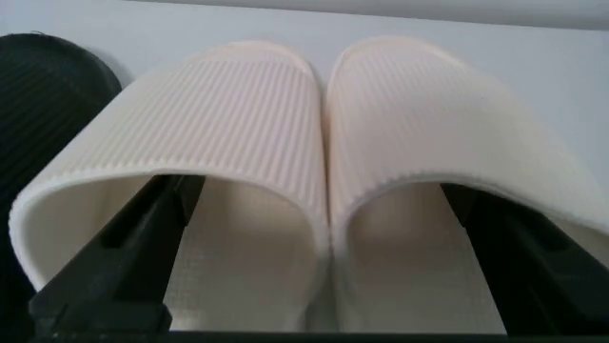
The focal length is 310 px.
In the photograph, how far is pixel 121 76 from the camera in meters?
0.186
